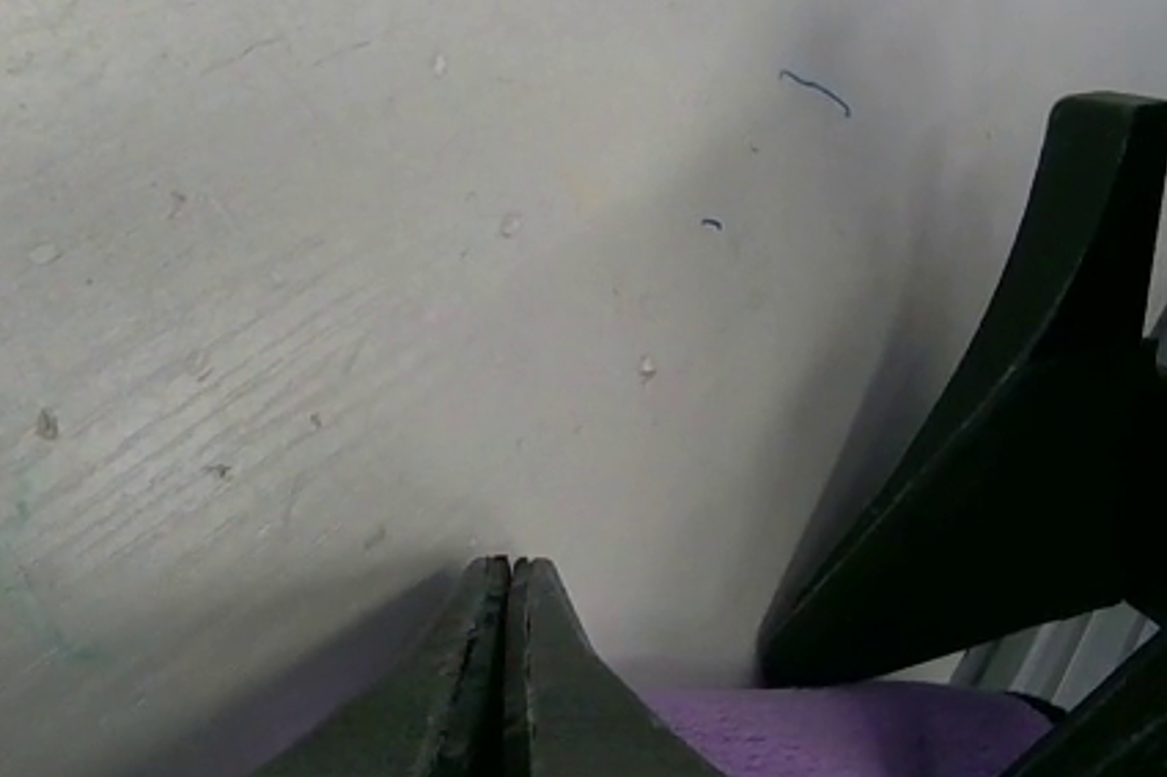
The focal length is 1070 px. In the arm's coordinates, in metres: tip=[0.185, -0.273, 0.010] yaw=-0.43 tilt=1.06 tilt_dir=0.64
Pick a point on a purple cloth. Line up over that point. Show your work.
Purple cloth: at (874, 739)
Where the gripper would land: (483, 570)
Gap right in the picture ≈ 0.059 m
Gap up in the picture ≈ -0.029 m
Picture right, in the arm's axes = (cos(yaw), sin(yaw)) = (cos(-0.43), sin(-0.43)) = (0.909, -0.417)
Picture up, in the arm's axes = (-sin(yaw), cos(yaw)) = (0.417, 0.909)
Move = gap right * picture right + gap up * picture up = 0.059 * (0.909, -0.417) + (-0.029) * (0.417, 0.909) = (0.042, -0.051) m
Target = tip + move = (0.185, -0.273) + (0.042, -0.051) = (0.227, -0.324) m
Length of the move = sqrt(0.042^2 + (-0.051)^2) = 0.066 m
Lined up already (within 0.02 m)? 0.066 >= 0.02, so no
